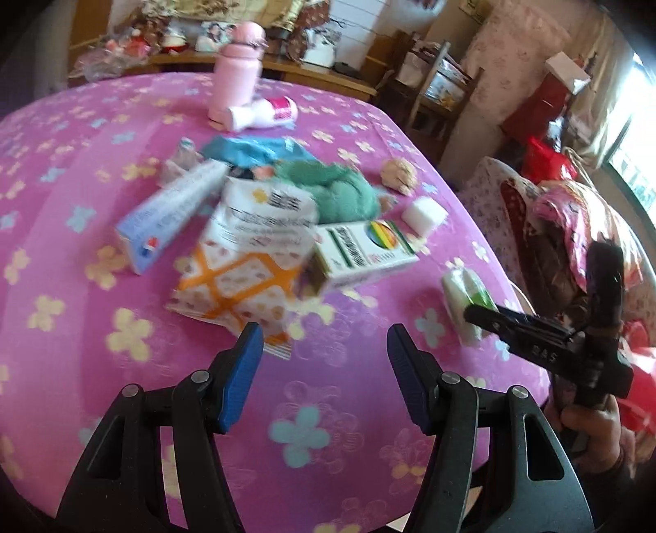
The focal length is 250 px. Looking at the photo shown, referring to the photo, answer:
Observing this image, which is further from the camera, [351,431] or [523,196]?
[523,196]

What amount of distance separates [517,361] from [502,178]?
2.739ft

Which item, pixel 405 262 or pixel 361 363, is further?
pixel 405 262

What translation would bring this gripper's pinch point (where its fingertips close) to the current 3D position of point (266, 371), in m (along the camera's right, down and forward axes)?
(-0.038, 0.033, 0.022)

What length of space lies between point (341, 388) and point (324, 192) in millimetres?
164

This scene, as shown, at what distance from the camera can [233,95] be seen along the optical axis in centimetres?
28.8

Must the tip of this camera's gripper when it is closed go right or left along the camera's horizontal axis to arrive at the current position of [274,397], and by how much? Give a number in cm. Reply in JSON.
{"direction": "left", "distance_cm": 3.2}

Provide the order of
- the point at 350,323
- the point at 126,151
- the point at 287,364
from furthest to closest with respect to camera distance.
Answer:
the point at 126,151, the point at 350,323, the point at 287,364

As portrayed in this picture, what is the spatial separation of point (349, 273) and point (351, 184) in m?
0.093

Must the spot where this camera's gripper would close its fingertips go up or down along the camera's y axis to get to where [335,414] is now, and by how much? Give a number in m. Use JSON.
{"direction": "down", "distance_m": 0.064}

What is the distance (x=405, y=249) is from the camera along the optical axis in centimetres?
23.3

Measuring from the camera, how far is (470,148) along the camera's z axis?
1.407m

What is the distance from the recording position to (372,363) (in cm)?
18.2

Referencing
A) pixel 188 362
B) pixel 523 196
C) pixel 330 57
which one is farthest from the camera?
pixel 330 57

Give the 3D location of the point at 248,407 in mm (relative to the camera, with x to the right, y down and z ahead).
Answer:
(-48, 87, 135)

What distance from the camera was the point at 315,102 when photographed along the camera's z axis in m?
0.516

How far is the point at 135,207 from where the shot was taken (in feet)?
0.611

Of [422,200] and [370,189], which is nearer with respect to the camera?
[370,189]

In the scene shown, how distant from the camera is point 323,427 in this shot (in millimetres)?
142

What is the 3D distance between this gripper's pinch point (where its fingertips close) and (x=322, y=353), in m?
0.051

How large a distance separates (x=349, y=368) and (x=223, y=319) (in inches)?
3.74

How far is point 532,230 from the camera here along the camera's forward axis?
65.7cm

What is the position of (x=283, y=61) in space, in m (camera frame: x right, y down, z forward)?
(-0.227, -1.149, 1.046)

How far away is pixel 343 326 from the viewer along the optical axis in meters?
0.193

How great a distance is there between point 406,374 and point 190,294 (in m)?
0.130

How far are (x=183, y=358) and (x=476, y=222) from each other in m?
1.108

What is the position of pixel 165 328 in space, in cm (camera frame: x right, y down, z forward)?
(-10.8, 4.1, 14.3)
